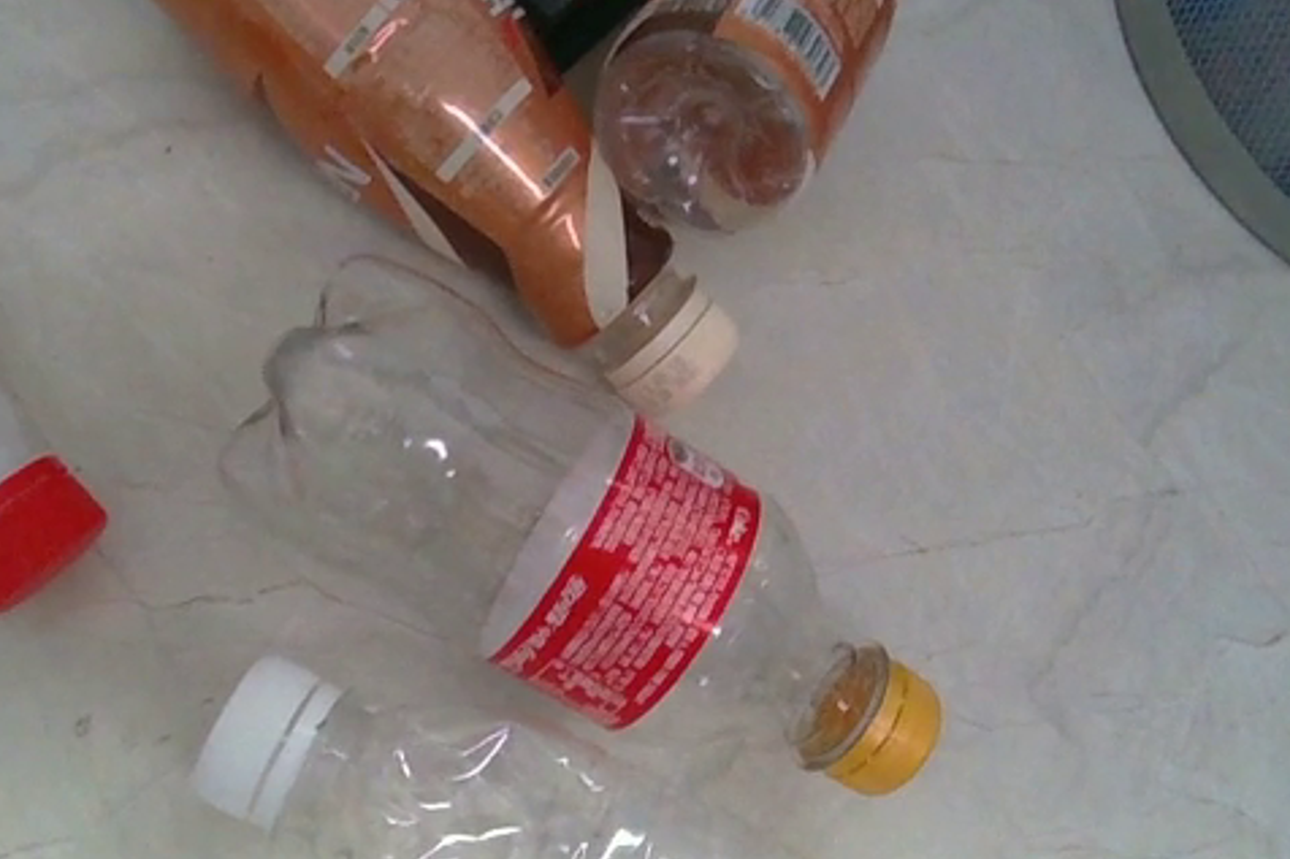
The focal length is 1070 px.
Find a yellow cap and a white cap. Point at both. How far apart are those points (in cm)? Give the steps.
Yellow cap: at (898, 743), depth ≈ 22.5 cm
White cap: at (264, 730), depth ≈ 20.0 cm
Offset in the image plane ≈ 12.8 cm
Depth offset = 22.5 − 20.0 = 2.5 cm
Total distance = √(offset in the image plane² + depth offset²) = √(12.8² + 2.5²) = 13.0 cm
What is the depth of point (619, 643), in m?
0.202
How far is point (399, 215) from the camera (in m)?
0.243
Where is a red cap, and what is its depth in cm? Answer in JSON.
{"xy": [36, 521], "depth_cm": 20.1}
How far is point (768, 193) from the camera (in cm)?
25.9
